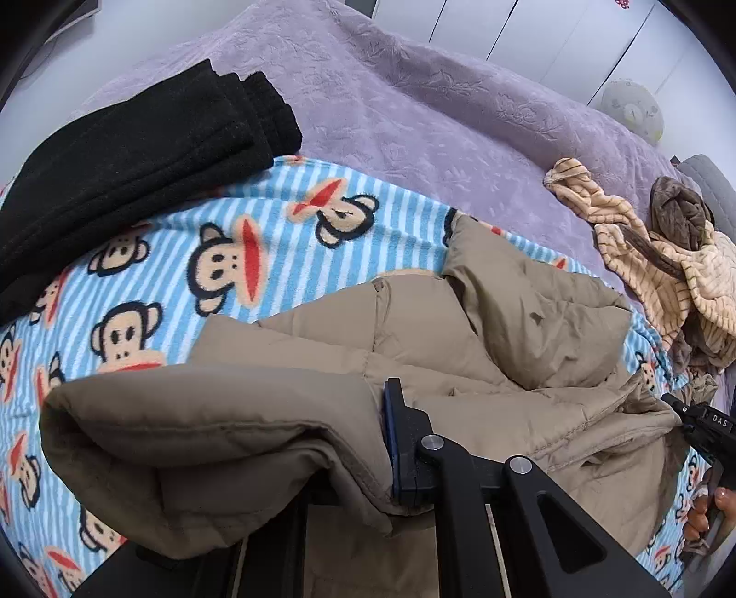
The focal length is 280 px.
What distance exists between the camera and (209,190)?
0.230m

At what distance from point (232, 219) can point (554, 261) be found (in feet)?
1.250

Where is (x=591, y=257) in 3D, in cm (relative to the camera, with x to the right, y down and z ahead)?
(40.5, -9.8, 38.9)

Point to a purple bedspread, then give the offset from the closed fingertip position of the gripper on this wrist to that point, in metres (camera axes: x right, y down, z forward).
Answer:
(414, 106), offset (0.086, -0.421, 0.295)

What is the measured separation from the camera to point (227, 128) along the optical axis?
0.209 metres

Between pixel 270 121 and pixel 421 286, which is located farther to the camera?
pixel 270 121

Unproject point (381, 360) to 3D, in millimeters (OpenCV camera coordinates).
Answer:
(7, 29, 164)

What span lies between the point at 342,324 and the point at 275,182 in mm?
171

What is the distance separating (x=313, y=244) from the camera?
24.0 centimetres

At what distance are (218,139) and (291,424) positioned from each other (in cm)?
27.3

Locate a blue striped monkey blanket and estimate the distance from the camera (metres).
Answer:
(258, 202), 0.237 metres

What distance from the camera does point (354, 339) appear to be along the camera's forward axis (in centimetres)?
18.6

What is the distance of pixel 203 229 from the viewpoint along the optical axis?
22.3cm

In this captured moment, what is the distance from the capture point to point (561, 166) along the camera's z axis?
1.387 feet

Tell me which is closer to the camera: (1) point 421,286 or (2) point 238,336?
(2) point 238,336

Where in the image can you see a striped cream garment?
[644,257]

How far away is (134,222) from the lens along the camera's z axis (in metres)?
0.196

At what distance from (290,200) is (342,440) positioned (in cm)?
24.3

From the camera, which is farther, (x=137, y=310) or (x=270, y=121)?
(x=270, y=121)

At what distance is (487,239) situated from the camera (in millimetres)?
233
